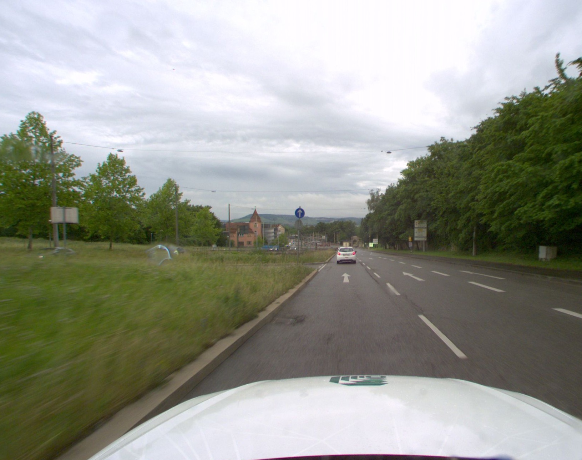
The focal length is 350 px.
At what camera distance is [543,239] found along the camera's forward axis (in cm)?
2290

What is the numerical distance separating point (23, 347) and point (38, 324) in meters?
0.51

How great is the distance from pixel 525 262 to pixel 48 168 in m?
44.3

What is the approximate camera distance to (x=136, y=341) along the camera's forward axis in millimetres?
4016

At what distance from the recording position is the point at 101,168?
5144 centimetres

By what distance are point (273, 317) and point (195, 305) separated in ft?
6.40

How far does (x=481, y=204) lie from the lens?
2327 cm

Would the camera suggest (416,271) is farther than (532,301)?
Yes

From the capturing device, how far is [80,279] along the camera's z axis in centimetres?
904

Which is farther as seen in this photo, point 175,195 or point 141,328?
point 175,195

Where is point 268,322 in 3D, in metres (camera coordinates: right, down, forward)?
(-0.39, 1.86, 7.12)

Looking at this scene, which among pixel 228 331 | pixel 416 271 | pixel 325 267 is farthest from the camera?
pixel 325 267

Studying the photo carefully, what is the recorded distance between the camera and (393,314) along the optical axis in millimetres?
7163

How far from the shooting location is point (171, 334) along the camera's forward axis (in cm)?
457

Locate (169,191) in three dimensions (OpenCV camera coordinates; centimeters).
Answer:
(-2039, -654, 6624)

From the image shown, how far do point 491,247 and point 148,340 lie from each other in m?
34.0

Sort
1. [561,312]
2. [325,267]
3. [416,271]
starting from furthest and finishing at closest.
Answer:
[325,267] > [416,271] > [561,312]

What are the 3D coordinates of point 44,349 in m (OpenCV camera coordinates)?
(-2.24, 1.11, 3.67)

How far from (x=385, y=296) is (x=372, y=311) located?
2384 millimetres

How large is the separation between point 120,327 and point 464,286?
10.7 m

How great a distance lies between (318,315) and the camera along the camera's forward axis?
7.53 meters

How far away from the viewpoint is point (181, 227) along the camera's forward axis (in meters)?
66.9

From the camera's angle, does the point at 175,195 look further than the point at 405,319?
Yes
